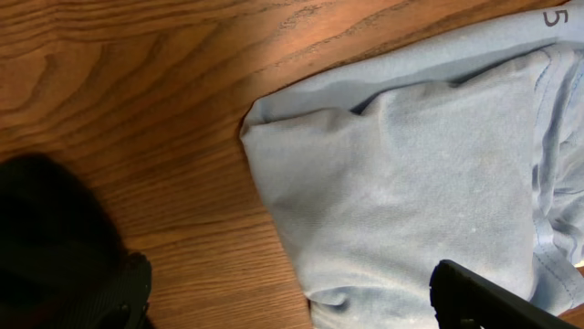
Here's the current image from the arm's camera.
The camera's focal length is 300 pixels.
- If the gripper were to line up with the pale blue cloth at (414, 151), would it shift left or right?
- I'd say right.
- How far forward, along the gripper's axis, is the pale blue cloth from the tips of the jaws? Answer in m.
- Approximately 0.09 m.
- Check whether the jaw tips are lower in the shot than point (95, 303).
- No.
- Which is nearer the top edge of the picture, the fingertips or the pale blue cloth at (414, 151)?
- The pale blue cloth at (414, 151) is nearer the top of the picture than the fingertips.
